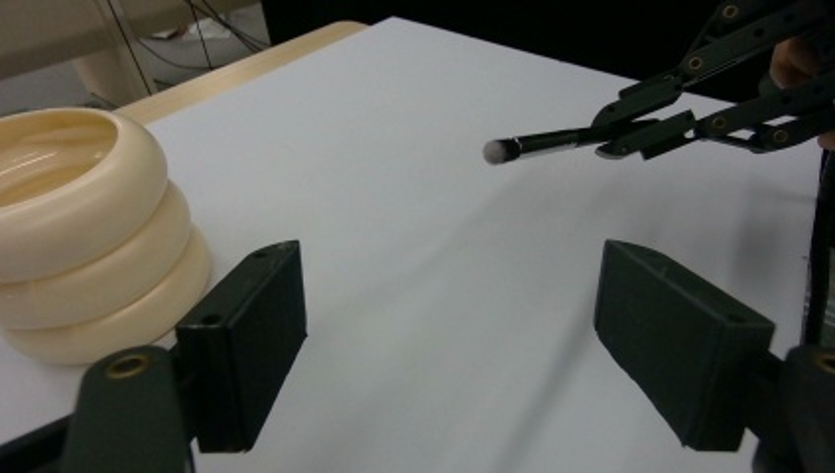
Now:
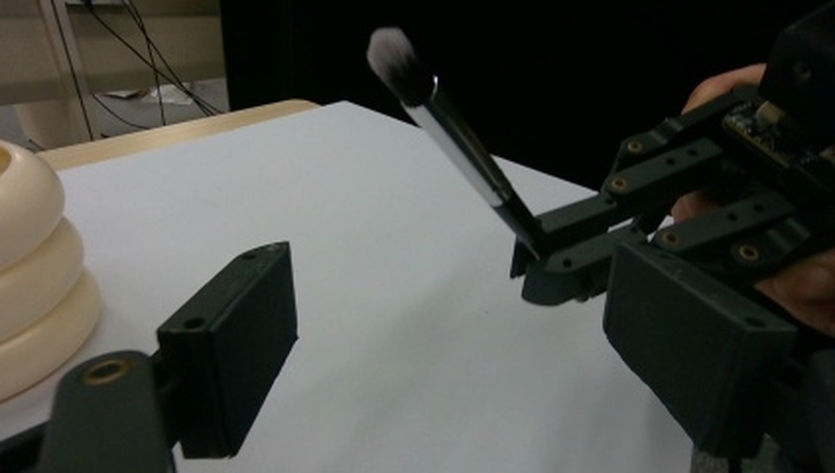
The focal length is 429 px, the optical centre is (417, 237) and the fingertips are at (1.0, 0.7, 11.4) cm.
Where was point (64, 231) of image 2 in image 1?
[171, 194]
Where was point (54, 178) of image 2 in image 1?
[154, 143]
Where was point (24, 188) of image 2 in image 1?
[132, 157]
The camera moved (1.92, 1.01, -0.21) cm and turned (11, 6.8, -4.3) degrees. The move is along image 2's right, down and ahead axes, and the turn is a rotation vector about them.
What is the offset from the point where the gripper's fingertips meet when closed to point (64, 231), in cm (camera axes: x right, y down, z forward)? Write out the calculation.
Same point in image 1: (171, 194)
Lens distortion: small
Corrected for the turn = (171, 194) rotated by (-11, -6.8, 4.3) degrees = (101, 255)
Shift in x = 101 - 64 = 37 px
Pixels from centre = 101 - 417 = -316 px
Depth = (focal length × move right - pixels from centre × move ahead) / shift = (429 × 1.92 - (-316) × (-0.21)) / 37 = (823.68 - 66.36) / 37 = 757.32 / 37 = 20.5 cm
Right of the camera ≈ -17.1 cm
Down from the camera ≈ -0.3 cm
Offset = (right, down, depth) - fingertips = (-17.1, -0.3, 20.5) - (1.0, 0.7, 11.4) = (-18.1, -1.0, 9.1) cm
Is that point where the fingertips would close? no
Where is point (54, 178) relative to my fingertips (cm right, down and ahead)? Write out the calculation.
Same point in image 1: (154, 143)
Lens distortion: small
Corrected for the turn = (154, 143) rotated by (-11, -6.8, 4.3) degrees = (93, 200)
Shift in x = 93 - 54 = 39 px
Pixels from centre = 93 - 417 = -324 px
Depth = (focal length × move right - pixels from centre × move ahead) / shift = (429 × 1.92 - (-324) × (-0.21)) / 39 = (823.68 - 68.04) / 39 = 755.64 / 39 = 19.4 cm
Right of the camera ≈ -16.6 cm
Down from the camera ≈ -2.7 cm
Offset = (right, down, depth) - fingertips = (-16.6, -2.7, 19.4) - (1.0, 0.7, 11.4) = (-17.6, -3.4, 8.0) cm
Is that point where the fingertips would close? no
